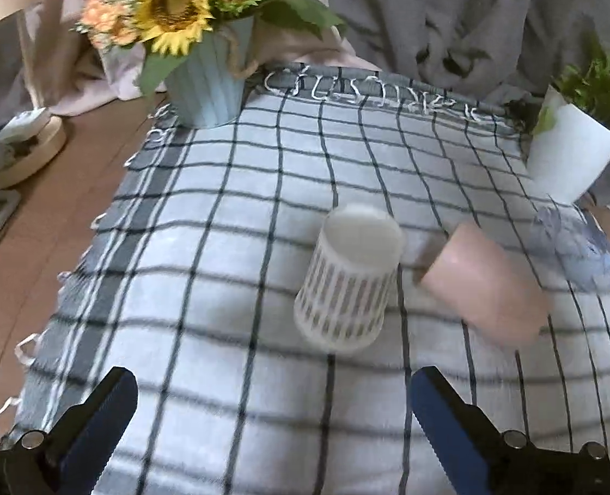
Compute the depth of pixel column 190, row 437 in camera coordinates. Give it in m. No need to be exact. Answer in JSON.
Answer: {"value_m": 0.19}
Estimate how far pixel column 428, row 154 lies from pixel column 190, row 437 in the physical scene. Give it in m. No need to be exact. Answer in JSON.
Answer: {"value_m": 0.43}
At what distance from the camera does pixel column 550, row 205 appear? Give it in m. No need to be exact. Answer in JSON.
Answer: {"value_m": 0.40}
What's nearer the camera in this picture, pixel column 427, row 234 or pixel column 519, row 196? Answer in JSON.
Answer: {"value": "pixel column 427, row 234"}
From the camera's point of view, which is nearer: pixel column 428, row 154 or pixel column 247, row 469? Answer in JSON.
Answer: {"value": "pixel column 247, row 469"}
